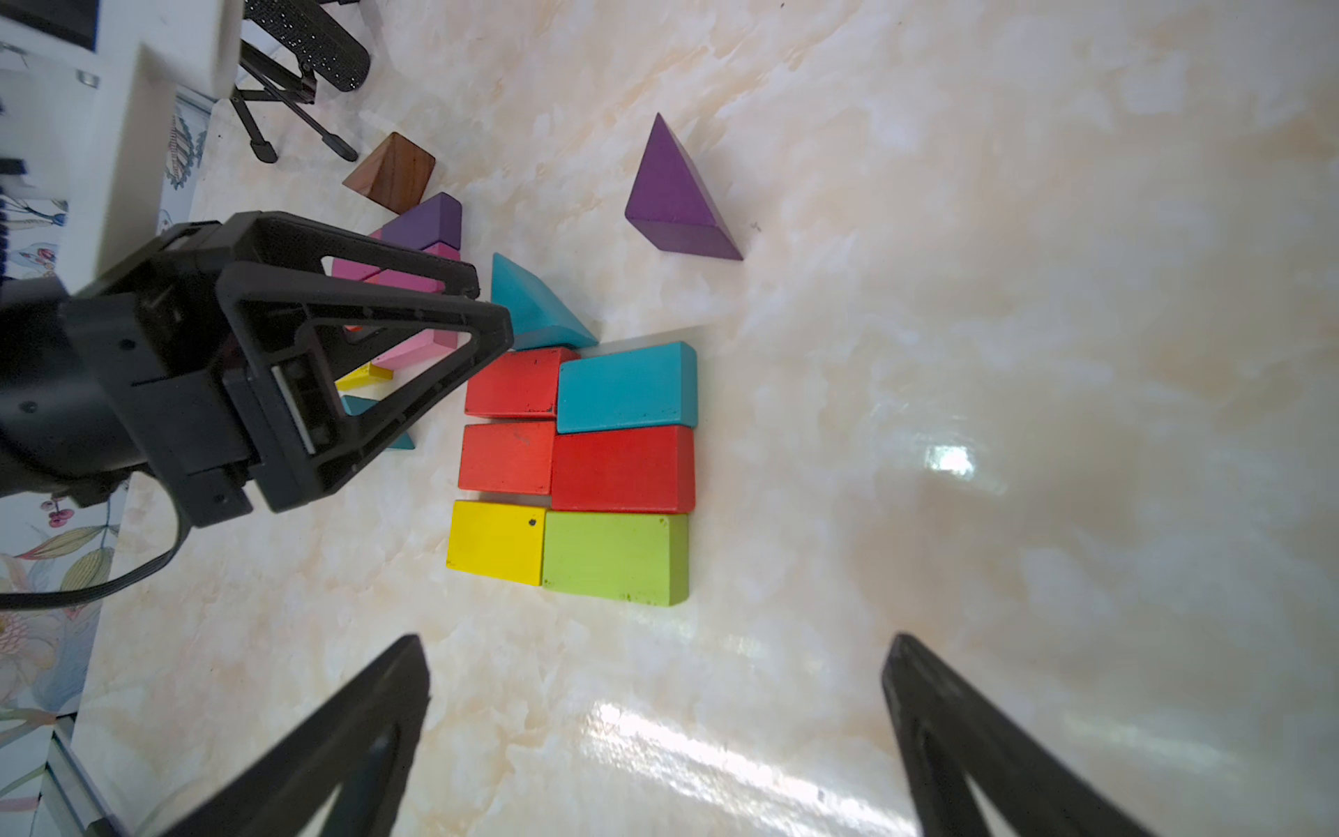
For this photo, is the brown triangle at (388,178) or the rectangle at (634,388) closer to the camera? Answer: the rectangle
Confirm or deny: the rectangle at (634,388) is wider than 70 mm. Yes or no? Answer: no
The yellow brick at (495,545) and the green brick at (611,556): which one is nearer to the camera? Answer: the green brick
